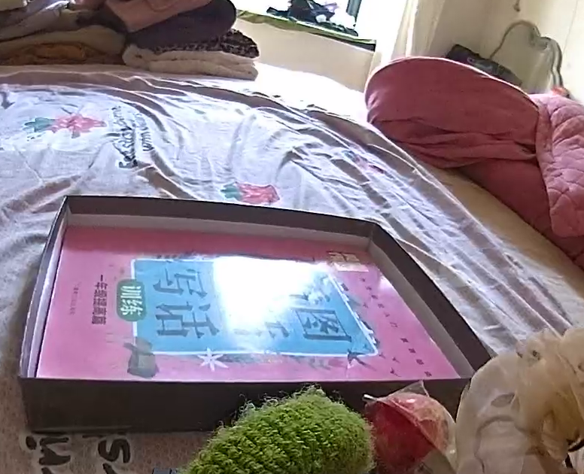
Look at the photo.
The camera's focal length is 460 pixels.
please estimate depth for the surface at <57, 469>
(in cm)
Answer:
About 17.3cm.
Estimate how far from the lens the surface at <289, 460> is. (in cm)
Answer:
About 7.7cm.
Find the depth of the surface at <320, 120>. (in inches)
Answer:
About 36.2in.
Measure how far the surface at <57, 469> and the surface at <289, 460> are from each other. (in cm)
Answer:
About 15.7cm.
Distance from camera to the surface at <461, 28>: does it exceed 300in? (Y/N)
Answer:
N.
